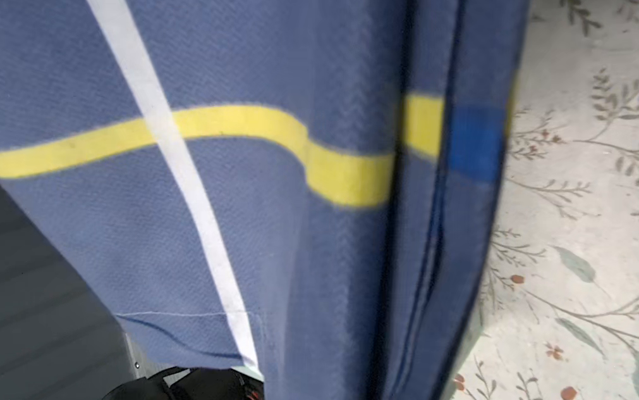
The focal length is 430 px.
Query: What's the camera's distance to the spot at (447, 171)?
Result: About 2.7 inches.
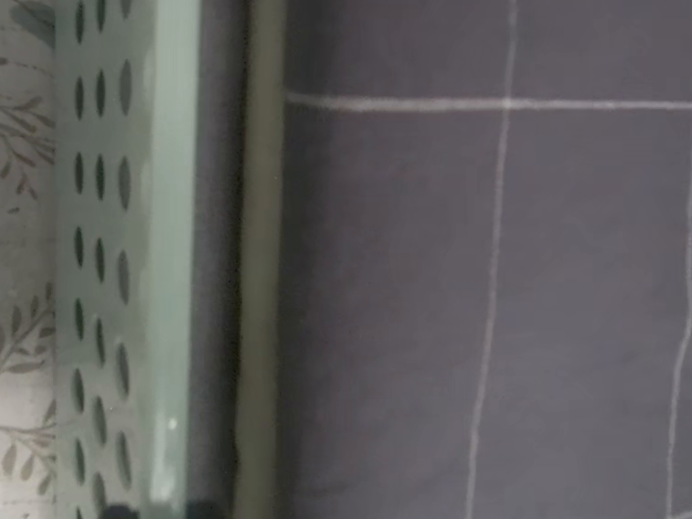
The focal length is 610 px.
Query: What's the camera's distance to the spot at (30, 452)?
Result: About 5.6 inches.
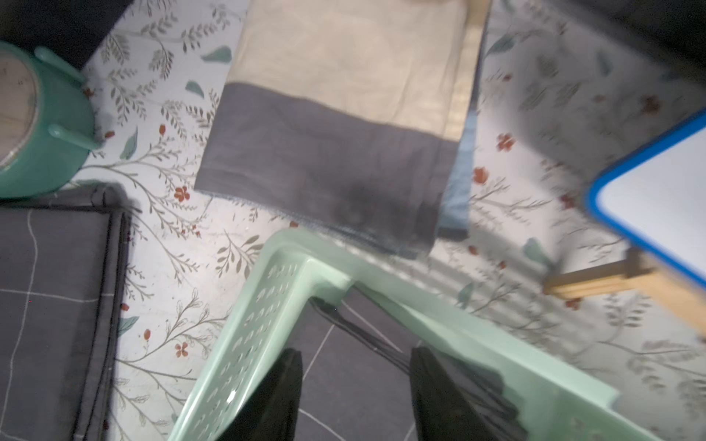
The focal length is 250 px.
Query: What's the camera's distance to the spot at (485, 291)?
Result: About 8.5 inches.
